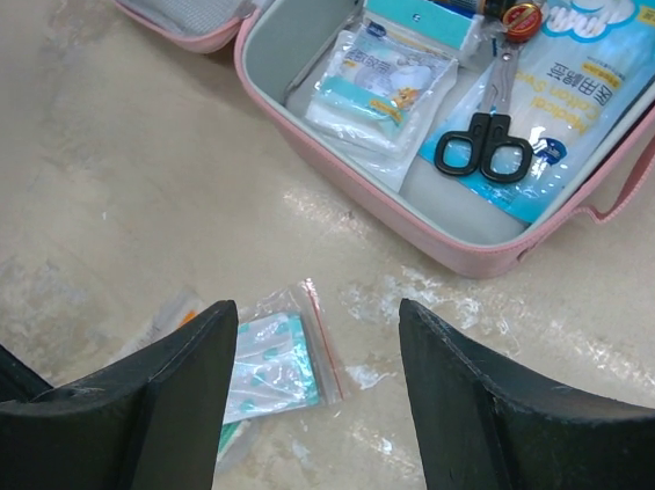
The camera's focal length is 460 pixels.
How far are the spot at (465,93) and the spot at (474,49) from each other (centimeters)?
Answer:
2.9
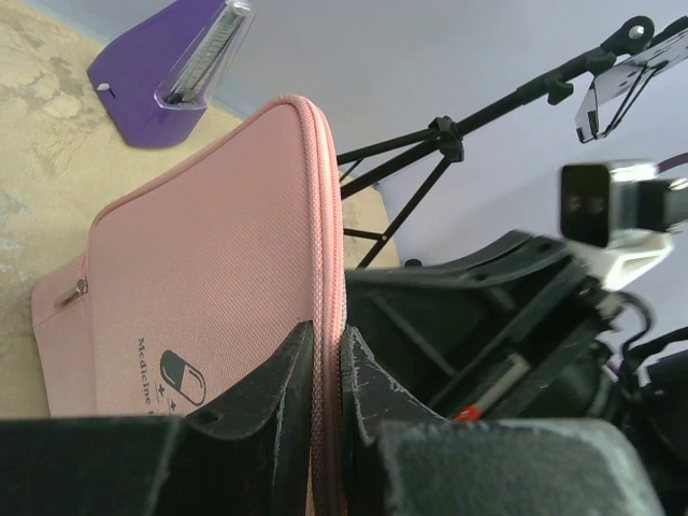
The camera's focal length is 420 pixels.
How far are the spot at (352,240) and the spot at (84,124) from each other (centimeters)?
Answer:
49.4
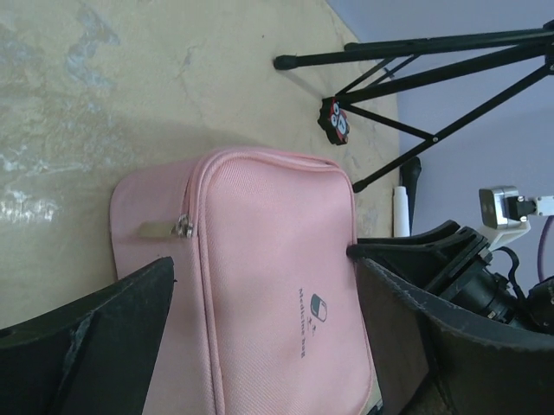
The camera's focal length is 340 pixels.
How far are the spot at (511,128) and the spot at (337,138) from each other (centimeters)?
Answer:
48.0
